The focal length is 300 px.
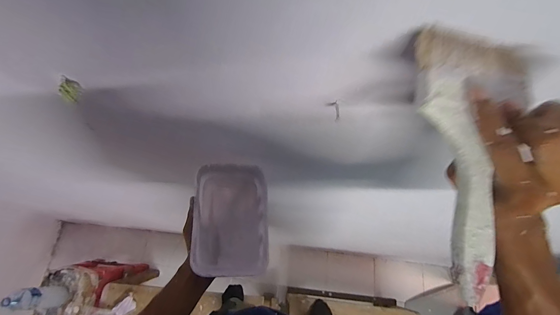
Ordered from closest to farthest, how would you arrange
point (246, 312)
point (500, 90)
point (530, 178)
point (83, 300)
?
point (530, 178)
point (500, 90)
point (246, 312)
point (83, 300)

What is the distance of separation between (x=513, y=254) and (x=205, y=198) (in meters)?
0.406

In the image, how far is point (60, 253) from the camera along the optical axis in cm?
166.8

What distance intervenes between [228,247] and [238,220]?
1.78 inches

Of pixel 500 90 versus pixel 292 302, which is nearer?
pixel 500 90

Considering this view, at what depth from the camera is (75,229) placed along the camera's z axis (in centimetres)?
168.5

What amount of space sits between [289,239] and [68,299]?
3.632ft

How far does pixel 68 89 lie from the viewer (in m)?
0.356

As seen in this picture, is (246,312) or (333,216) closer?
(246,312)

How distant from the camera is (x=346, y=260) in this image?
5.966 ft

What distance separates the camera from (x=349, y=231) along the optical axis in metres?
1.801

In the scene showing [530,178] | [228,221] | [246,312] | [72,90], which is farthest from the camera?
[246,312]

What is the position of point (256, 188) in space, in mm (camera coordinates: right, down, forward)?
(-42, 56, 519)

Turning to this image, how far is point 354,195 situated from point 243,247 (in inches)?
54.55

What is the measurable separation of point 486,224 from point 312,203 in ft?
5.148

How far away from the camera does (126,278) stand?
154.8cm

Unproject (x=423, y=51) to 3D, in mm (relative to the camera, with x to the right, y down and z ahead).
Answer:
(110, -82, 232)

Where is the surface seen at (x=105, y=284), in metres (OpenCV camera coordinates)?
(-0.817, 0.597, 1.359)

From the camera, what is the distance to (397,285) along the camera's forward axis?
177.1cm

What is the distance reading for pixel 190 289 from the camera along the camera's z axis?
464 millimetres

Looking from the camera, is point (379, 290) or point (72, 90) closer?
point (72, 90)

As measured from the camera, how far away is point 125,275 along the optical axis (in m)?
1.538

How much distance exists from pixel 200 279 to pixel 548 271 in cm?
43.1
